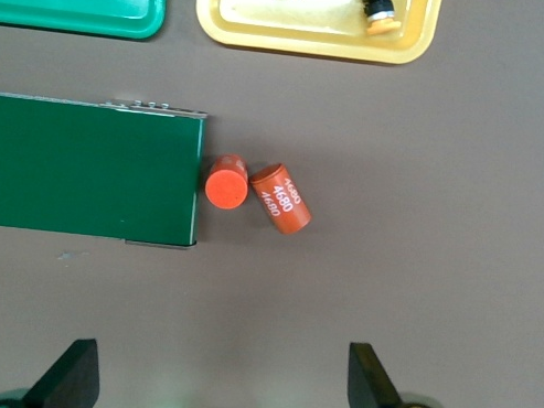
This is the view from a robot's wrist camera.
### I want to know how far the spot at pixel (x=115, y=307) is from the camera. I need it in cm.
60.0

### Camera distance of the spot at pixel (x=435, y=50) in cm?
51.0

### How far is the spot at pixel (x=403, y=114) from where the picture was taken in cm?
53.2

